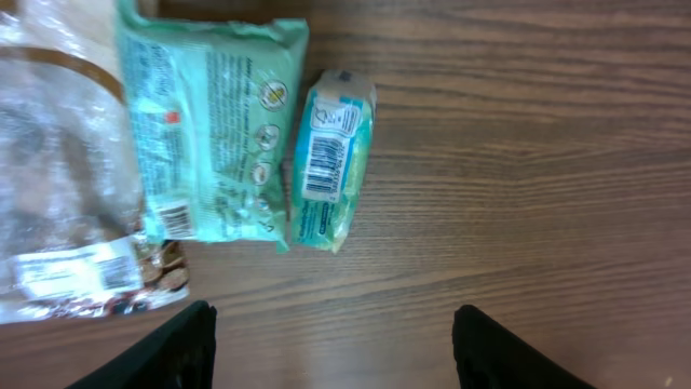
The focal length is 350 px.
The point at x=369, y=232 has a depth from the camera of 224 mm.
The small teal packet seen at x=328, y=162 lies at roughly 144 mm from the camera.
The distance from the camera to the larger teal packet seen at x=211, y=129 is 155 mm.
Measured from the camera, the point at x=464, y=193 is 215 mm away.
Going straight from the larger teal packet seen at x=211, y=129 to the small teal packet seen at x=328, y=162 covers 56 mm.
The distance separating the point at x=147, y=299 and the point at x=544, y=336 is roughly 308 mm.
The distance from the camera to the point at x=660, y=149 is 210 mm.
